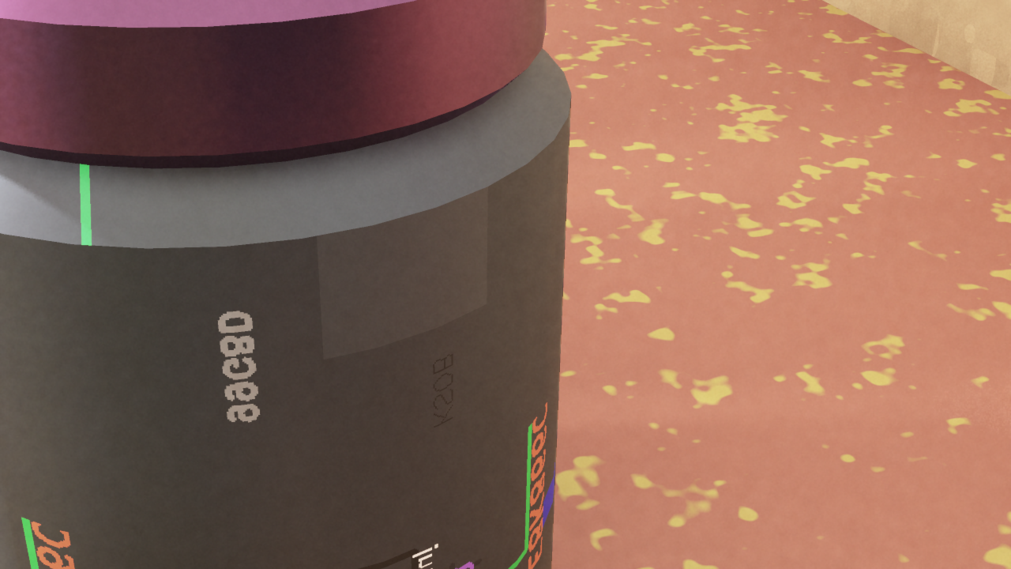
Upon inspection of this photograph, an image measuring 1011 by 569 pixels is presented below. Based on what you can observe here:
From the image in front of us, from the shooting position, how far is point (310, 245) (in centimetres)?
11.8

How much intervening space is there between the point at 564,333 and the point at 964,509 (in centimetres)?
10.2

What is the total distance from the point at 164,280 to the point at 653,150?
0.328 meters

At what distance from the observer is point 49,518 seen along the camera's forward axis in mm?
132

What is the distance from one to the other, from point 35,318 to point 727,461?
0.195m

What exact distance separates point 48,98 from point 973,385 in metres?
0.254

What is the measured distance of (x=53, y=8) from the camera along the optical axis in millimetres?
110

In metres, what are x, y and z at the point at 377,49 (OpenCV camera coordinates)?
(-0.011, -0.020, 0.116)

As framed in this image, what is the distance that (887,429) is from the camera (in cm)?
30.2

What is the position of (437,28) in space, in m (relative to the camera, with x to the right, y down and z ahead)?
(-0.006, -0.022, 0.119)

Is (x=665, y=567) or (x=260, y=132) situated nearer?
(x=260, y=132)

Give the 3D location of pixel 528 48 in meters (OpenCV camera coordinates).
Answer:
(0.002, -0.023, 0.133)

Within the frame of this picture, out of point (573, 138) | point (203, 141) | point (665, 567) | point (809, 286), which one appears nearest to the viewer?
point (203, 141)

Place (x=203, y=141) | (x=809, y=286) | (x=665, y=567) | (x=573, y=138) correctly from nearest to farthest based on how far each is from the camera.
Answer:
(x=203, y=141), (x=665, y=567), (x=809, y=286), (x=573, y=138)

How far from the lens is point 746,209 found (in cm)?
39.7

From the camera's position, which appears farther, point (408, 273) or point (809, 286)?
point (809, 286)

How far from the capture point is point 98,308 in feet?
0.388

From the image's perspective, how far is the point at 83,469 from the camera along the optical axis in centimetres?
12.7

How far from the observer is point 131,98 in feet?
0.366

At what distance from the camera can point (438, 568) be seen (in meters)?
0.143

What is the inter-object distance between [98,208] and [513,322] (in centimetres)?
4.2

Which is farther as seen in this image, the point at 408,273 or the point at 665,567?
the point at 665,567

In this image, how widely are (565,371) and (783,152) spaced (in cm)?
14.8
